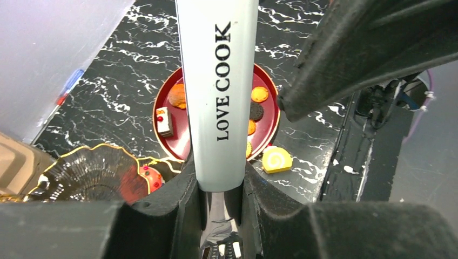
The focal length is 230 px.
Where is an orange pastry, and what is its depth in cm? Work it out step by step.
Position in the image: (177, 96)
Opposite edges: (175, 85), (177, 107)
Size in the image = √((177 - 175)² + (107 - 85)²) = 22 px
Actual size ≈ 5.6 cm
Distance = focal length · actual size / size in the image = 230 · 5.6 / 22 = 58.5 cm
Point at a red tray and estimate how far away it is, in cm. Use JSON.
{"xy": [175, 144], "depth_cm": 55.5}
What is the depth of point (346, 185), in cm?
48.0
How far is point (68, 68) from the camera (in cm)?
65.6
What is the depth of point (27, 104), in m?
0.60
